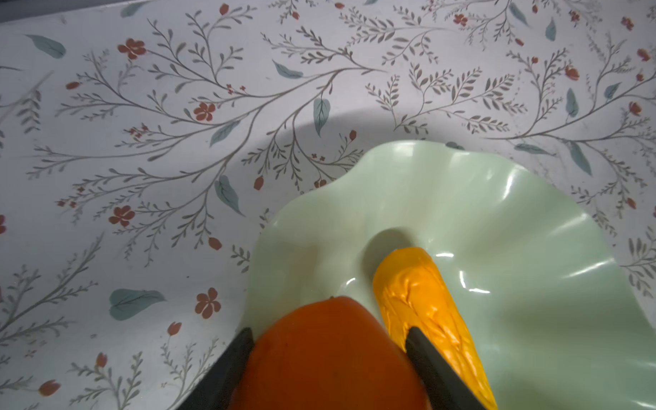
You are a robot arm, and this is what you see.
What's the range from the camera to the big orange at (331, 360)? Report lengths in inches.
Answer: Around 3.0 in.
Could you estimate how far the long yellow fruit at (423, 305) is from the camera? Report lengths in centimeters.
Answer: Around 13.2 cm.
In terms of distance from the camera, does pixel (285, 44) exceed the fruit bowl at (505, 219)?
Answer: Yes.
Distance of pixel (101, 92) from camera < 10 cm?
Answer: No.
